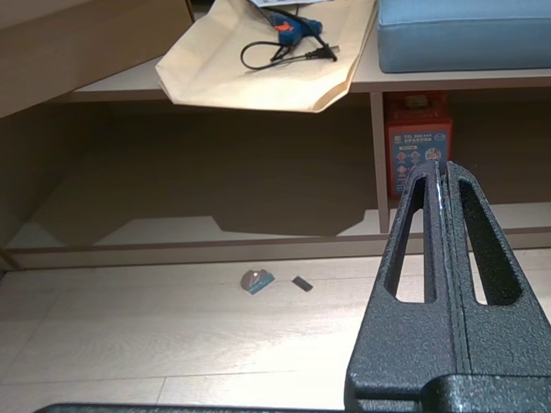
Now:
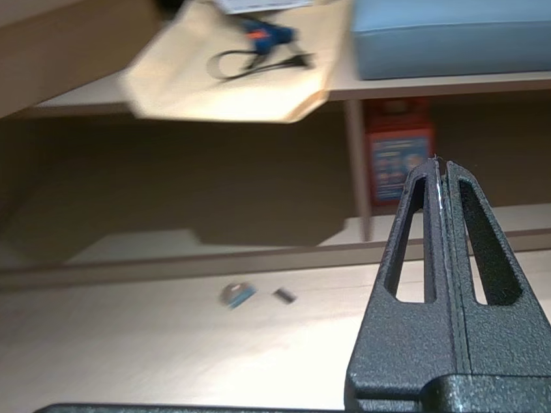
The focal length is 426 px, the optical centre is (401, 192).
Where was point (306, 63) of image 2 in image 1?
[330, 56]
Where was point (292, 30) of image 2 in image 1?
[316, 24]
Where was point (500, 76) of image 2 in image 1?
[522, 72]
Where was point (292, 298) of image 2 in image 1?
[309, 286]
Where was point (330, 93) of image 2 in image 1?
[353, 85]
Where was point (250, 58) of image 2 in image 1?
[277, 49]
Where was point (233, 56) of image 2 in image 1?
[261, 47]
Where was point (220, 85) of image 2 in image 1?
[248, 75]
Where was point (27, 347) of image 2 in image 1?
[58, 323]
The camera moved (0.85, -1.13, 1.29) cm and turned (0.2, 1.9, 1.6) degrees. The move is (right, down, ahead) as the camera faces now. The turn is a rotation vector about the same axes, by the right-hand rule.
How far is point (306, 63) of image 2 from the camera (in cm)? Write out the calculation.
Match in image 1: (330, 56)
Lens distortion: small
Corrected for the turn = (330, 56) rotated by (-0.2, -1.9, -1.6) degrees = (312, 59)
Parallax in x = 312 − 306 = 6 px, too small to triangulate
Estimated depth ≈ 68.5 cm
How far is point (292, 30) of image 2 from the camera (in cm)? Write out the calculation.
Match in image 1: (316, 24)
Lens distortion: small
Corrected for the turn = (316, 24) rotated by (-0.2, -1.9, -1.6) degrees = (297, 27)
Parallax in x = 297 − 292 = 5 px, too small to triangulate
Estimated depth ≈ 76.4 cm
